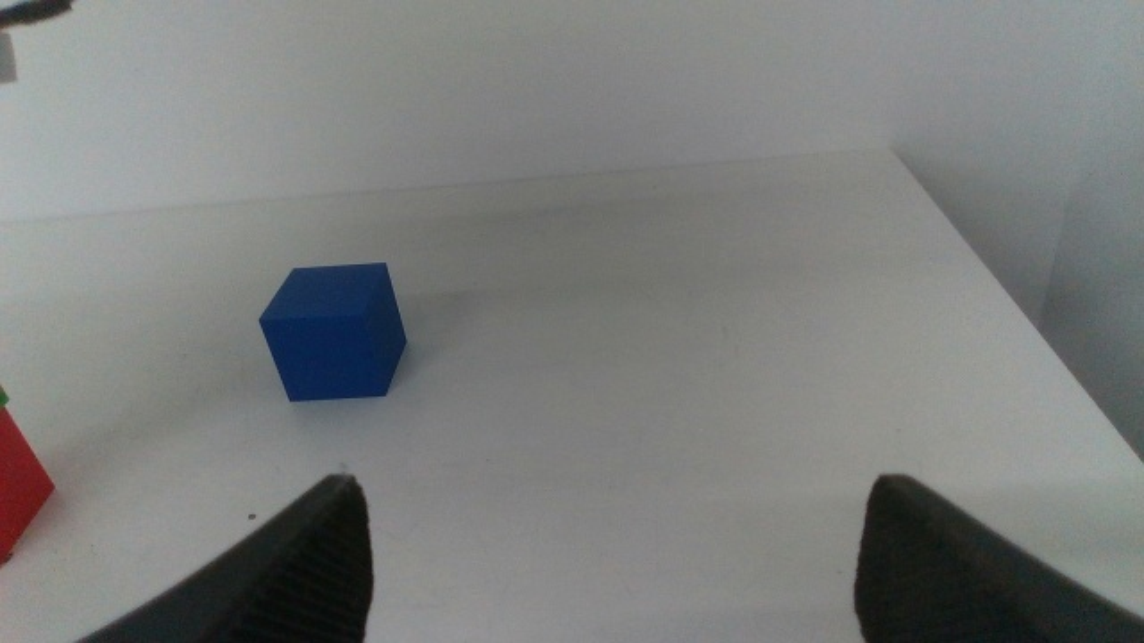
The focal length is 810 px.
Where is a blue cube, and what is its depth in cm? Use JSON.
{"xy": [331, 318], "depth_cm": 39.0}
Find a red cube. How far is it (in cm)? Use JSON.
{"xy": [25, 483], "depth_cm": 35.9}
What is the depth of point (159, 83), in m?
0.62
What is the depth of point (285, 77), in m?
0.62
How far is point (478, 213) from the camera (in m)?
0.60
